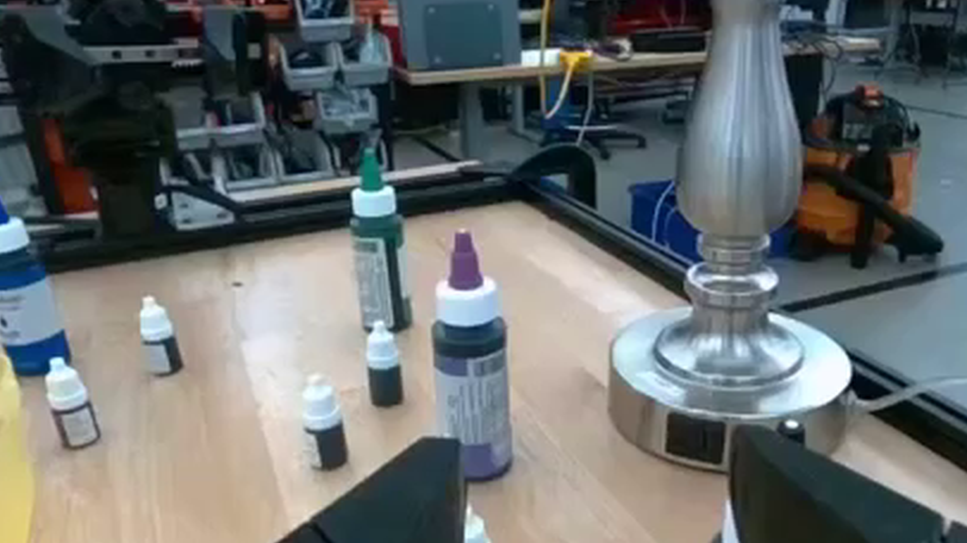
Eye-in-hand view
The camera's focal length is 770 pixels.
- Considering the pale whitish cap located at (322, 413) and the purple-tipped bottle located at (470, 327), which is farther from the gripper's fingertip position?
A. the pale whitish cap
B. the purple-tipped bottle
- A.
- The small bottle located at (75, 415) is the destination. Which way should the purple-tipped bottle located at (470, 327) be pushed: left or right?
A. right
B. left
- B.
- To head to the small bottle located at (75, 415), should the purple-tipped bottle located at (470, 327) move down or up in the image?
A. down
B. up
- A.
